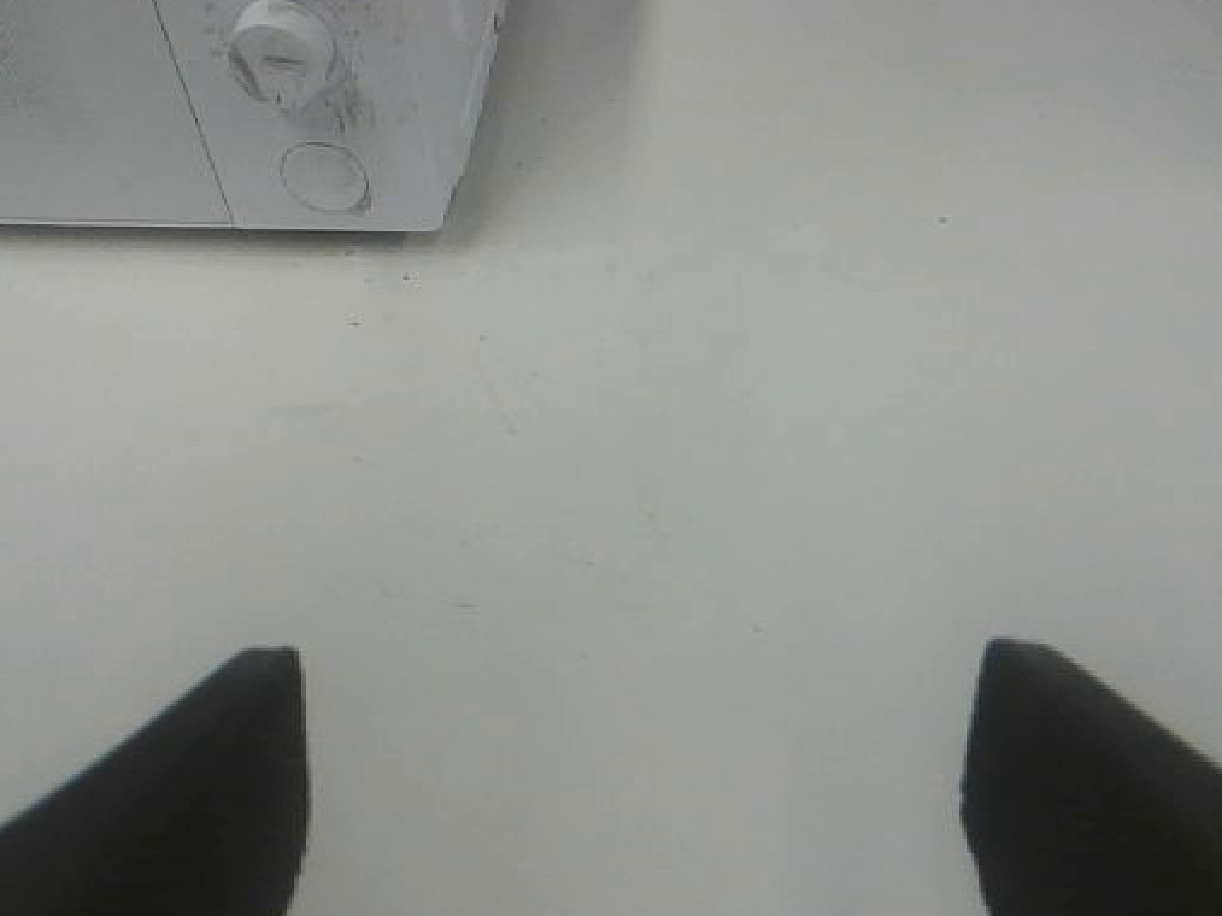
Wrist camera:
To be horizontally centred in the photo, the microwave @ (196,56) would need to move right.
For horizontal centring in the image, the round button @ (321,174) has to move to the right.
